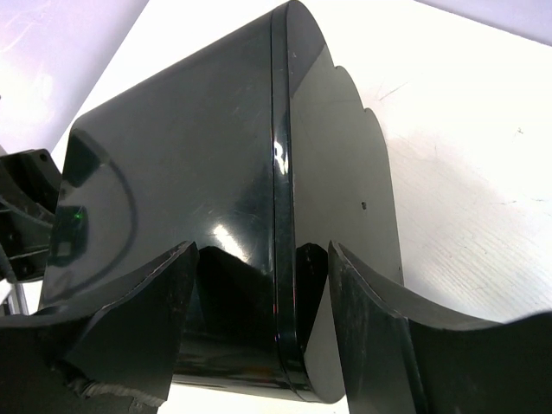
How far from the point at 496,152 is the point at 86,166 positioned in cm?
30.2

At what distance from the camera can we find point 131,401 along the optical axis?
0.083 metres

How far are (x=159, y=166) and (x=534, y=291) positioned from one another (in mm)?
256

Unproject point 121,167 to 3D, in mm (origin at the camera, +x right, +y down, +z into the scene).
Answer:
(-94, -24, 206)

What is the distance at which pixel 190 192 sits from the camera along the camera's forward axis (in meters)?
0.168

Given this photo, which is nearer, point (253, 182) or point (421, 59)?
point (253, 182)

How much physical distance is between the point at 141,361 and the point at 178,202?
9.4cm

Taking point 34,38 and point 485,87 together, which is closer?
point 485,87

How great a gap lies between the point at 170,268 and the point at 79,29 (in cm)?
70.2

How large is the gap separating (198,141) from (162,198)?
0.117 ft

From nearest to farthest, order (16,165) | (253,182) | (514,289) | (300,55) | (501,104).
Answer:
1. (253,182)
2. (300,55)
3. (514,289)
4. (501,104)
5. (16,165)

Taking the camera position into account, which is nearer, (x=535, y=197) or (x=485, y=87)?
(x=535, y=197)

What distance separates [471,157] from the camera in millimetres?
270

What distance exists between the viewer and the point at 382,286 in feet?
0.309

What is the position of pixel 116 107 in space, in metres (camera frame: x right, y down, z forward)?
(-0.107, -0.067, 0.227)

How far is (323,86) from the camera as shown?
18.8cm

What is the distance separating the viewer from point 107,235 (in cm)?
19.7

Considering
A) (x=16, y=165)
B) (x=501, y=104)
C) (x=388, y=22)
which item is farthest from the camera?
(x=388, y=22)

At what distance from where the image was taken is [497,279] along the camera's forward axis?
240mm

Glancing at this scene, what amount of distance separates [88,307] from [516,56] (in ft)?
1.110

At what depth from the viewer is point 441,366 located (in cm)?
5.2

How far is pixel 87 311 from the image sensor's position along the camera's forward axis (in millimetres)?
73

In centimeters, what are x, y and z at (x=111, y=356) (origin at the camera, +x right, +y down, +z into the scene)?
(-3.6, 3.2, 7.2)
